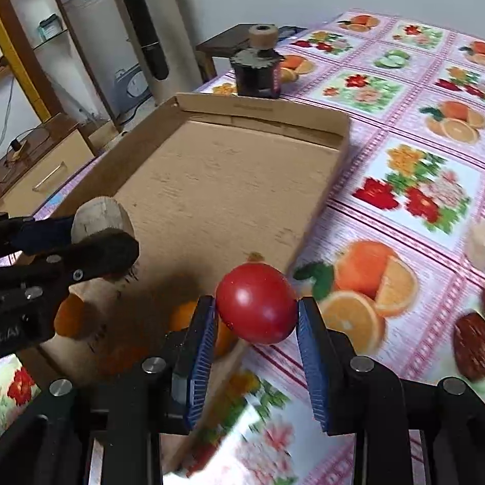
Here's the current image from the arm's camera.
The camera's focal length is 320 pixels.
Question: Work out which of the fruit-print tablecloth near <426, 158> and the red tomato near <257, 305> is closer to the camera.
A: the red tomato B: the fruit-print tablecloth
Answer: A

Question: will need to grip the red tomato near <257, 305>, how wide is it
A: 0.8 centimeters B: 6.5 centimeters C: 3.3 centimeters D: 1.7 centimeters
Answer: C

